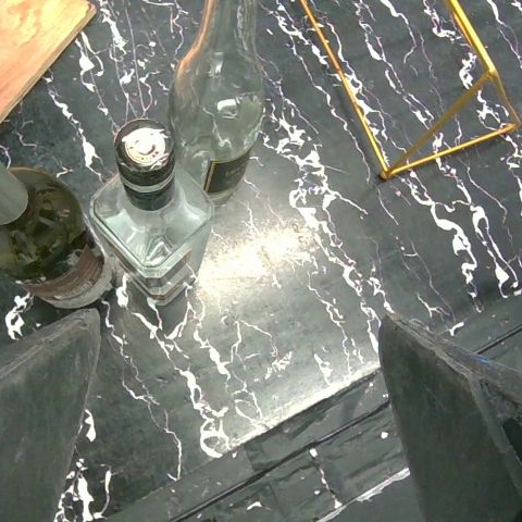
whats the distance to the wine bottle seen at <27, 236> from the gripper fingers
Approx. 189 millimetres.
